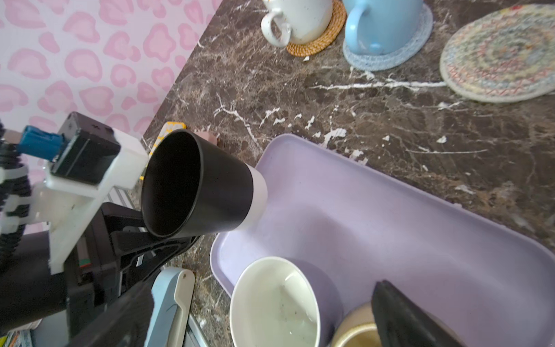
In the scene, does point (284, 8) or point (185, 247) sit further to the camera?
point (284, 8)

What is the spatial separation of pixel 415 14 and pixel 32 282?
40.5cm

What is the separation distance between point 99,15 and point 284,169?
55.0 centimetres

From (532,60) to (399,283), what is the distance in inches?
9.25

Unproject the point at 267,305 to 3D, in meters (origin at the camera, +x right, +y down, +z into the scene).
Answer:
(-0.012, 0.132, 0.253)

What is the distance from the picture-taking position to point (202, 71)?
1.752ft

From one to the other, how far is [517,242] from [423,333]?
0.200 meters

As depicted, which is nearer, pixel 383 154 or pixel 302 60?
pixel 383 154

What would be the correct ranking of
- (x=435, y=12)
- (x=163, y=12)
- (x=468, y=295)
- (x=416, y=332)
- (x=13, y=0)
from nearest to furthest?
1. (x=416, y=332)
2. (x=468, y=295)
3. (x=435, y=12)
4. (x=13, y=0)
5. (x=163, y=12)

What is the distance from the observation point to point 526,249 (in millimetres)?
201

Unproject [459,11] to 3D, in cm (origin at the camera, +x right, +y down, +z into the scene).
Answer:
(21.7, -18.2, 28.6)

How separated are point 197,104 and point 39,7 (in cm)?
34.9

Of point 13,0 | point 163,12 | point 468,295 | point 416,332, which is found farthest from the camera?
point 163,12

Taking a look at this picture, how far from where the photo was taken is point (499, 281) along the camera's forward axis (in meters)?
0.206

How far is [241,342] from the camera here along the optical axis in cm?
21.0

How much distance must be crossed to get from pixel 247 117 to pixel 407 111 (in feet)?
0.805

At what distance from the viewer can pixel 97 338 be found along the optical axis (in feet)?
0.208

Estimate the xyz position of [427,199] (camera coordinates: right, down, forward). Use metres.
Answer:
(0.145, 0.024, 0.240)

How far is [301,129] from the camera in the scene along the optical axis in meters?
0.348

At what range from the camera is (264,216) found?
13.05 inches

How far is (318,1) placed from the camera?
32.4 cm

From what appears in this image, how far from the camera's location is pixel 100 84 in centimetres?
53.3
